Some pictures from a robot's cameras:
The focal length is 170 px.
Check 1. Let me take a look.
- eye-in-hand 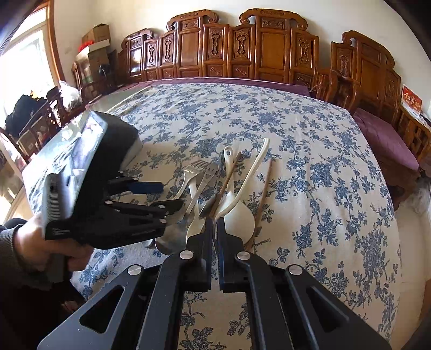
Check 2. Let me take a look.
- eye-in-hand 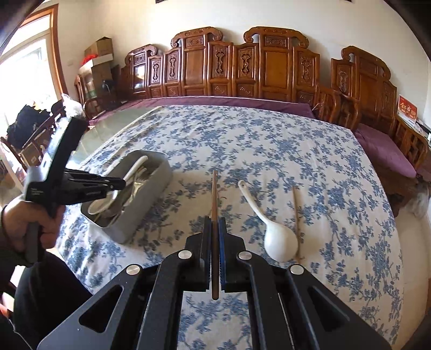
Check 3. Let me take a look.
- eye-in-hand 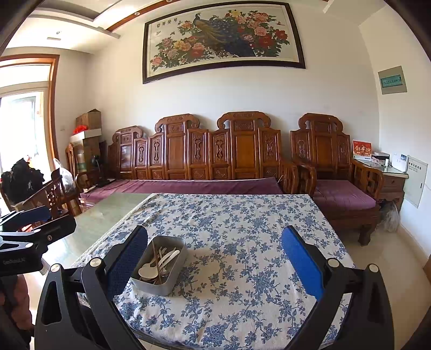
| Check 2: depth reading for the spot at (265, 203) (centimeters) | 30 |
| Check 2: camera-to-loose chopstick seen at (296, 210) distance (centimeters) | 28 |
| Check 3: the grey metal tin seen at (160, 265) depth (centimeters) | 44 |
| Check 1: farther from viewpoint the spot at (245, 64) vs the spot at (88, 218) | spot at (245, 64) |
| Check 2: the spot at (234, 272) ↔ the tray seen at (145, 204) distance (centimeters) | 26 |
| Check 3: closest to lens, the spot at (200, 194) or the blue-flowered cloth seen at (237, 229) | blue-flowered cloth seen at (237, 229) |
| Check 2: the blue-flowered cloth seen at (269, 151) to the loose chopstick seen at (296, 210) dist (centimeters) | 19 |
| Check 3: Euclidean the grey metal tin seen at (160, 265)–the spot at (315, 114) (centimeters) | 172 |
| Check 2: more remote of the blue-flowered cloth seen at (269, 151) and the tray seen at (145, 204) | blue-flowered cloth |
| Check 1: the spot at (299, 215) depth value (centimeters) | 21 |
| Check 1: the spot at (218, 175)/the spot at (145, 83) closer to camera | spot at (218, 175) |
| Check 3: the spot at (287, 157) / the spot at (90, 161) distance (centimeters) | 231 |
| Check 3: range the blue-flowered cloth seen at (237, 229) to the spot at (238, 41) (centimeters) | 177 |
